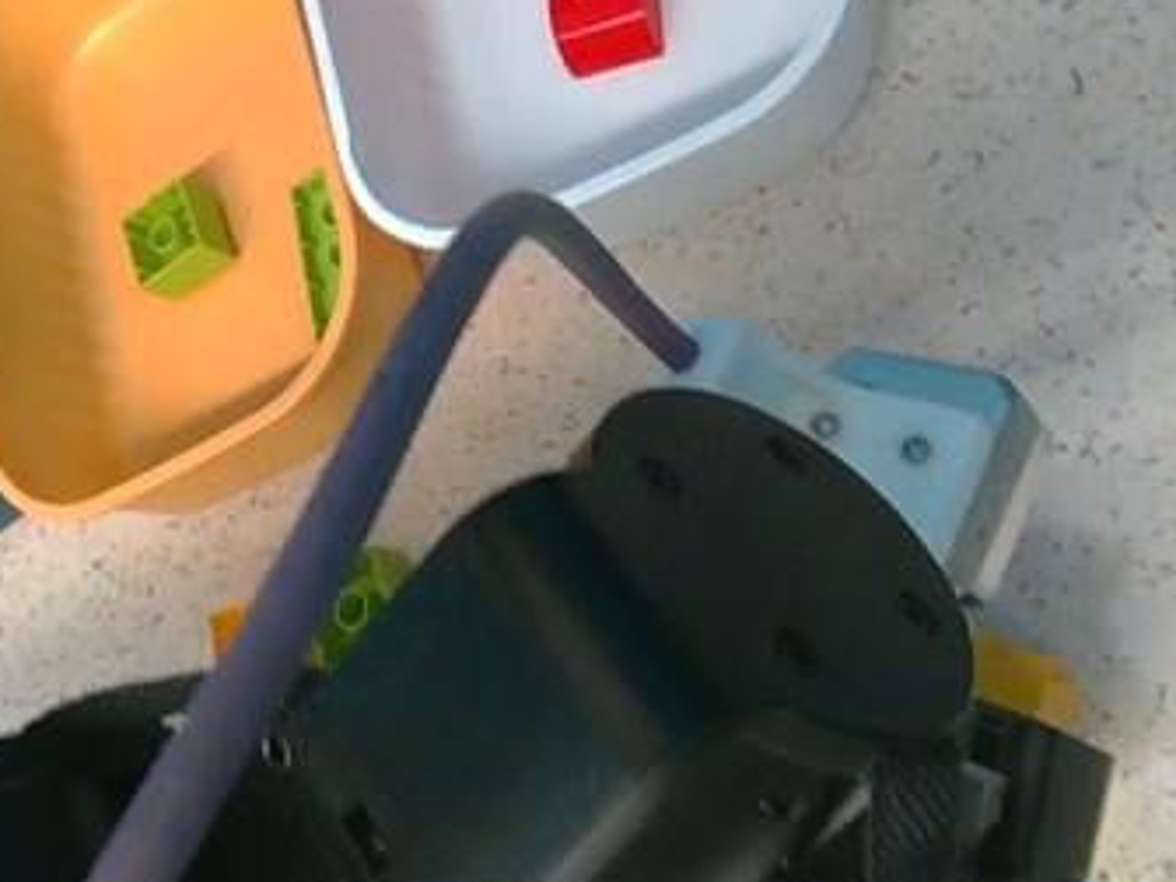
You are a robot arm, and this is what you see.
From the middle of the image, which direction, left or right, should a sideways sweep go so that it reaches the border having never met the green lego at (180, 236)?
Right.

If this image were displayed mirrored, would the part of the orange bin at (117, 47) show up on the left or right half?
Right.

